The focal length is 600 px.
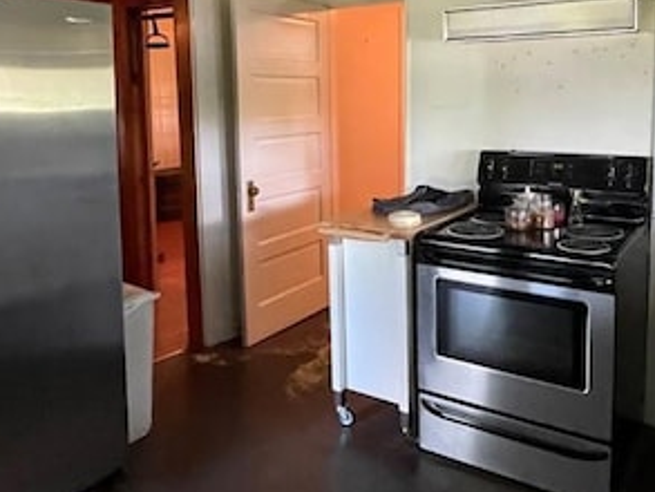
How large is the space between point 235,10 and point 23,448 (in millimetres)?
2098

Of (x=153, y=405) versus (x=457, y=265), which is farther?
(x=153, y=405)

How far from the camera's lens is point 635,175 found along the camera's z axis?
90.2 inches

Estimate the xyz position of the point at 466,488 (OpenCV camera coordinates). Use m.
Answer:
(0.53, 0.86, 2.31)

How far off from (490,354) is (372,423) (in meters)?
0.77

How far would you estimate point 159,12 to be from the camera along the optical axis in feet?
12.4

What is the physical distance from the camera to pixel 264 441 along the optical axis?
2.73 metres

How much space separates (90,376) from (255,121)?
157 centimetres

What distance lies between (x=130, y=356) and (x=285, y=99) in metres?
1.63

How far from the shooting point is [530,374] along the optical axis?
2135 mm

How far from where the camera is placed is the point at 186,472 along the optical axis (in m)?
2.57

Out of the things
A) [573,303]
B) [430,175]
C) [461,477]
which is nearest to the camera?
[573,303]

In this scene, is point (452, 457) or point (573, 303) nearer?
point (573, 303)

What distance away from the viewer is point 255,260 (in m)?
3.53

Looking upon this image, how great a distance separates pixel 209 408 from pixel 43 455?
2.87 ft

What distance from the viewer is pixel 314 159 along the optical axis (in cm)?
381

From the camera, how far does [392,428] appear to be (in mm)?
2738

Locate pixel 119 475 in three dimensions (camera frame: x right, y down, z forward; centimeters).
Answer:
(-73, 81, 256)

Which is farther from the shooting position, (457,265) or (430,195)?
(430,195)

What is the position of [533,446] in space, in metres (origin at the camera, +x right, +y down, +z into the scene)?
(0.75, 0.70, 2.19)

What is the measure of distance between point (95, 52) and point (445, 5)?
1.55 meters

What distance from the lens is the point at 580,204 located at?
244 centimetres

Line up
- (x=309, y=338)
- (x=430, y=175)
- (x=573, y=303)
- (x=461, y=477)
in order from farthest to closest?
1. (x=309, y=338)
2. (x=430, y=175)
3. (x=461, y=477)
4. (x=573, y=303)
